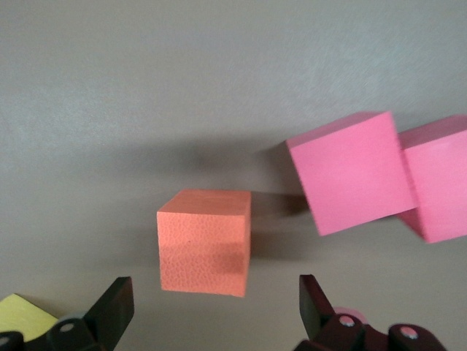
In this photo, which way should my eyes move to go from the orange block at <203, 224> to the pink block at <349, 164>, right or left?
(1) right (2) left
1
If a push sent the orange block at <203, 224> sliding toward the pink block at <349, 164>, which direction would it head from the camera's viewpoint, left or right?
(1) left (2) right
2
